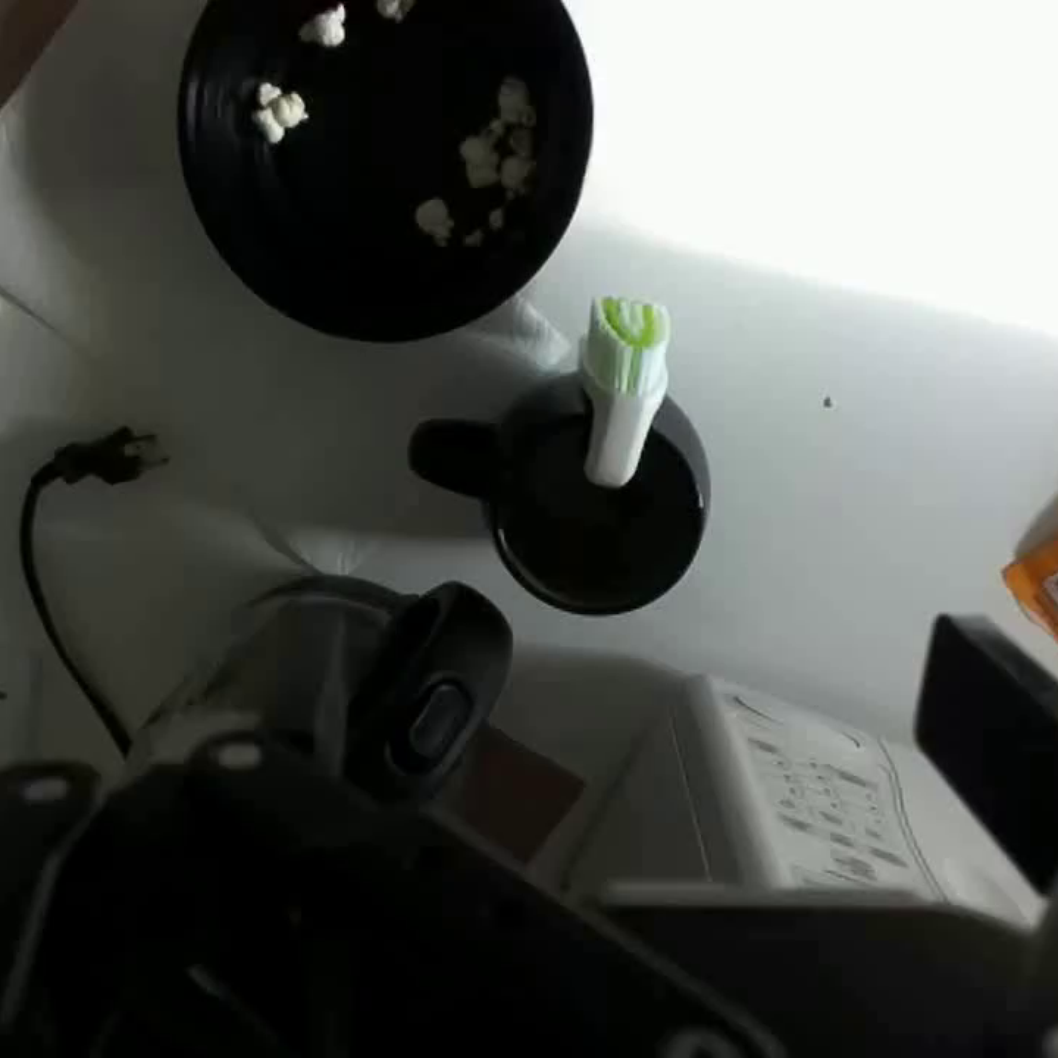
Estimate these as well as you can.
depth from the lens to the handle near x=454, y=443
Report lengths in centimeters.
48.3 centimeters
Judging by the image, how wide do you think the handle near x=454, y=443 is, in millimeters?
40 millimeters
